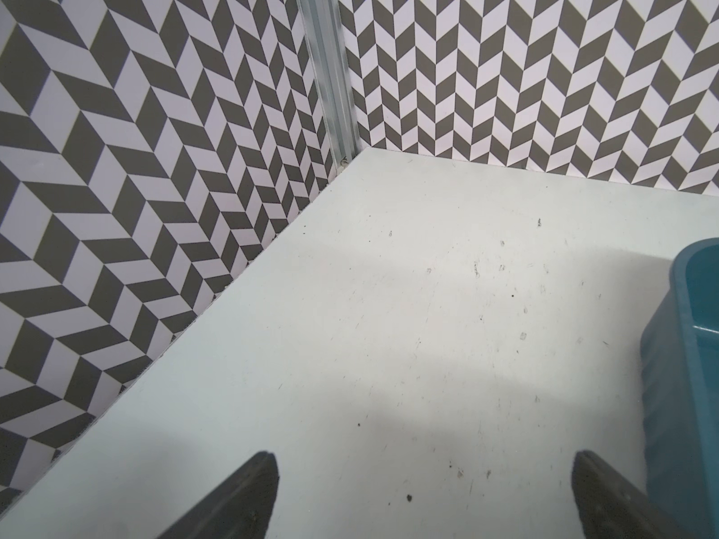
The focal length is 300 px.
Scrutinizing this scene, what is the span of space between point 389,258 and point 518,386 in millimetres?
175

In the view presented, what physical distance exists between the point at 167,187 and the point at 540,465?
37.2cm

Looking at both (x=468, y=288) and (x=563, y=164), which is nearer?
(x=468, y=288)

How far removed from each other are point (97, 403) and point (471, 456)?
32.0 cm

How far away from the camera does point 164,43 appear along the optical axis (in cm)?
29.2

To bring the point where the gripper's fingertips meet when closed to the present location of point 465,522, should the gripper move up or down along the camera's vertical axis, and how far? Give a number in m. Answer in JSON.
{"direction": "down", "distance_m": 0.080}

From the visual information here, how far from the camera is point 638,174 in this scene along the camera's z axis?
352mm

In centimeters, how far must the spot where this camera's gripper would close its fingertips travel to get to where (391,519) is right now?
11.1

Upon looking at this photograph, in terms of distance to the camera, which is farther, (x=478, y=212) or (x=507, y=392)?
(x=478, y=212)

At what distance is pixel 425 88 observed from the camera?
0.434 metres

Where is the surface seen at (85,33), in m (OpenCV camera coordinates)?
(-0.182, -0.150, 0.250)

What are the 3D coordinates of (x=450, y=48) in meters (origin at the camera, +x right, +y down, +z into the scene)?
(0.123, -0.268, 0.392)

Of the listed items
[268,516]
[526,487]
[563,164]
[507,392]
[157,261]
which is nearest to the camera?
[268,516]

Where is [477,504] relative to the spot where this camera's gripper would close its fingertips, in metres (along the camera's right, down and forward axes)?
(0.055, 0.074, 0.073)

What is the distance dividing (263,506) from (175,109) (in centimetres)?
32.5

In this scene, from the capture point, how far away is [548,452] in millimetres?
172

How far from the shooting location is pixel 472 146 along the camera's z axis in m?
0.445

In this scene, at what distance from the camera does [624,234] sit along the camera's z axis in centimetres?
29.5

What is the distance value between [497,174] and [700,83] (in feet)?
0.742

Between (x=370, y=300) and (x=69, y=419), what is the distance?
26.3 cm

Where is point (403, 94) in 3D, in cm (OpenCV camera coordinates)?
(7.0, -24.1, 45.5)

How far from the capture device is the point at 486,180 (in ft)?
1.364

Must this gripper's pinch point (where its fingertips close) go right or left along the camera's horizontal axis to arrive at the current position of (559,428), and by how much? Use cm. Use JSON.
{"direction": "right", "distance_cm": 12.0}

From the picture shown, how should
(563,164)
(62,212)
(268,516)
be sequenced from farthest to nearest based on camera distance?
1. (563,164)
2. (62,212)
3. (268,516)

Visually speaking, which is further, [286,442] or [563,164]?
[563,164]

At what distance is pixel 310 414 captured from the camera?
0.219 m

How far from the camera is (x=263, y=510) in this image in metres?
0.086
